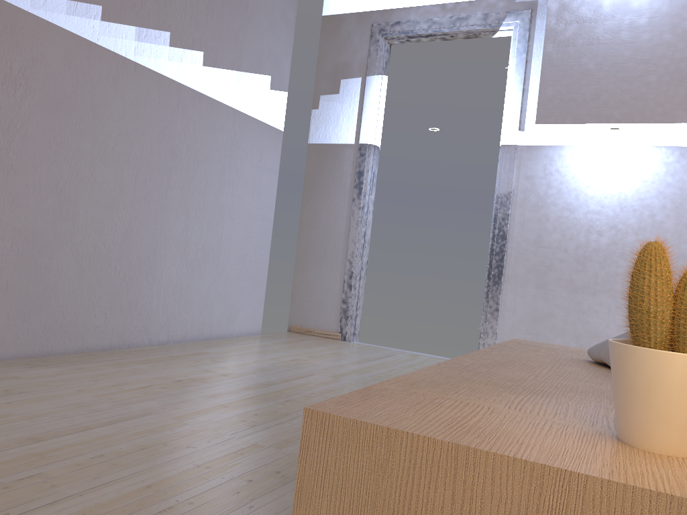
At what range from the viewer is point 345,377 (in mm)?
2671

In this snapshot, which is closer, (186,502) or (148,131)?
(186,502)

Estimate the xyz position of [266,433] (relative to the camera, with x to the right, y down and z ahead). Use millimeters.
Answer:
(-218, 500, 1688)

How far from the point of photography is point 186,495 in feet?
3.96

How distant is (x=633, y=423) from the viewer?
2.52 feet

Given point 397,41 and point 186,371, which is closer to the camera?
point 186,371

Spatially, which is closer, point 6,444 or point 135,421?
point 6,444

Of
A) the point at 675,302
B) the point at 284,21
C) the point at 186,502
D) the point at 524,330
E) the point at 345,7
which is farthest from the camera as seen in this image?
the point at 345,7

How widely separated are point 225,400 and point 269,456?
22.1 inches

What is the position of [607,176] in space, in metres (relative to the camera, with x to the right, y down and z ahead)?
(1.45, -0.45, 3.27)

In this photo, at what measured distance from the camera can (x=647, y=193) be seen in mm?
3174

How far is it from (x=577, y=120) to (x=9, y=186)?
269 cm

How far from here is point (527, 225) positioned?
3439 millimetres

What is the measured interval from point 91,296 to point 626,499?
242 centimetres

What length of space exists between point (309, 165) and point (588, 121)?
1.81 metres

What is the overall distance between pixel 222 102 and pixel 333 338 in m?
1.65

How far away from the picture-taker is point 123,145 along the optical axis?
268 centimetres

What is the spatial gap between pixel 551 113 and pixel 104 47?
225 cm

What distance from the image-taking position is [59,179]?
2.40 m

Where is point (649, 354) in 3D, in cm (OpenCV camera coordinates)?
(38, 12, 74)

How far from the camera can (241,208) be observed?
3498mm

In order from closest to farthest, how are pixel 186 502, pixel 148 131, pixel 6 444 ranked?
1. pixel 186 502
2. pixel 6 444
3. pixel 148 131

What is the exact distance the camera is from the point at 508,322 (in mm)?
3455
